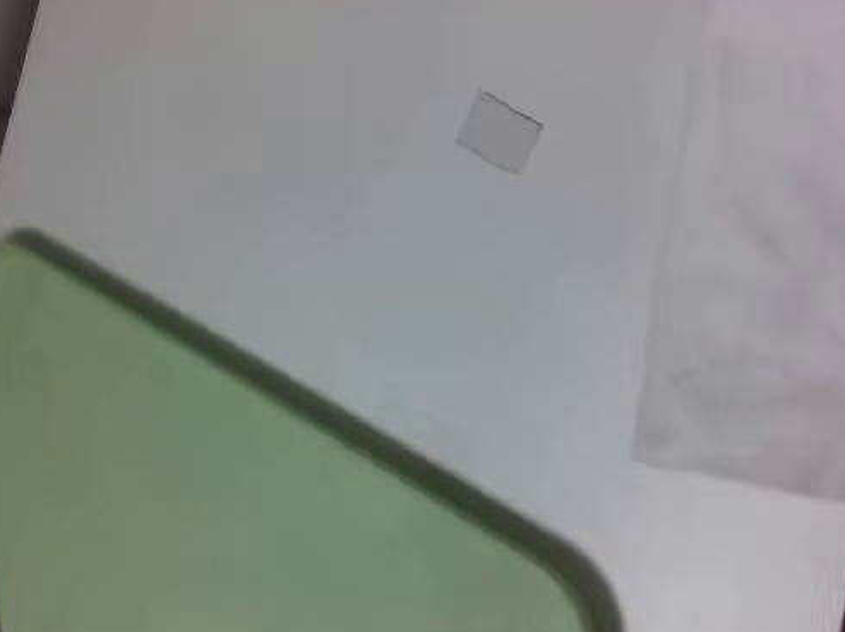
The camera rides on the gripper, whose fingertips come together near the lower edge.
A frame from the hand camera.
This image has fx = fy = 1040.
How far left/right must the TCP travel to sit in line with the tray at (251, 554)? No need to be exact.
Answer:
Estimate: 0.06 m left.
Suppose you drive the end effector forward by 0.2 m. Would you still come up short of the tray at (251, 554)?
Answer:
Yes
